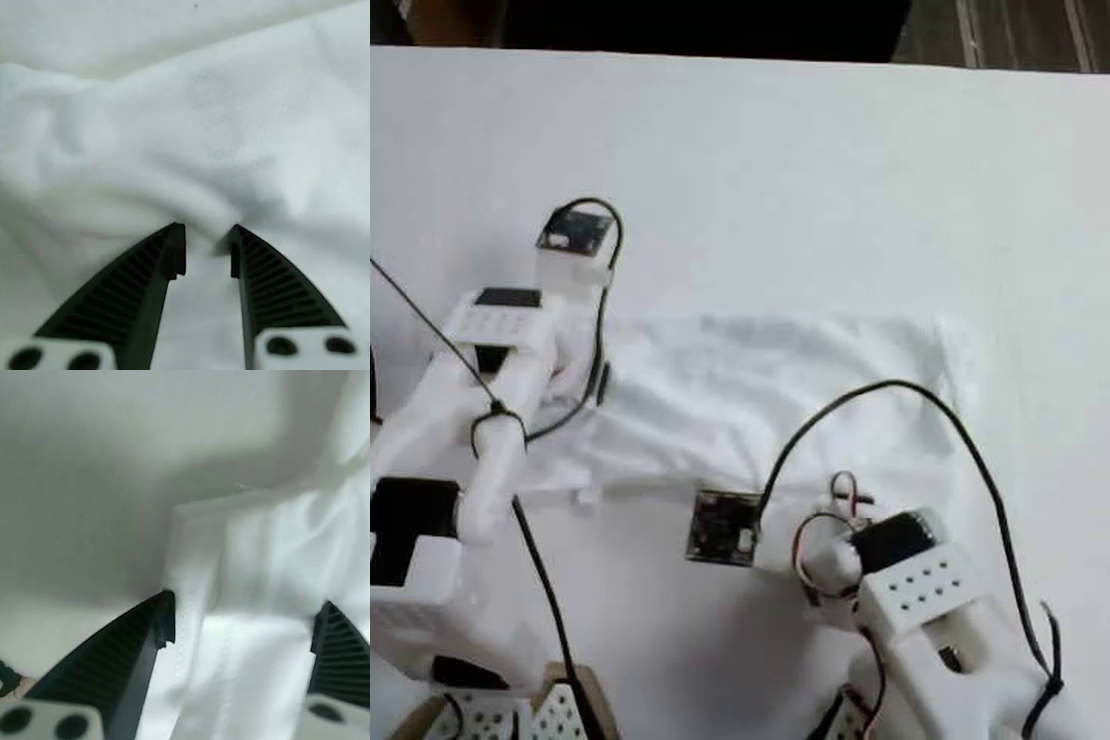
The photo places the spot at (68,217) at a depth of 12.9cm.
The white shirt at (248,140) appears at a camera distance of 12.4cm.
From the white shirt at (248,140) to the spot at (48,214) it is 7.6cm.
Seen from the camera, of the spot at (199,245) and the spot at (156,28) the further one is the spot at (199,245).
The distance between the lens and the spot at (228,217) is 13.3cm.
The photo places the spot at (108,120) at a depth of 12.5cm.
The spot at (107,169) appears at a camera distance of 12.7cm.
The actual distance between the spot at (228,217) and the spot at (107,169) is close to 4.8cm.
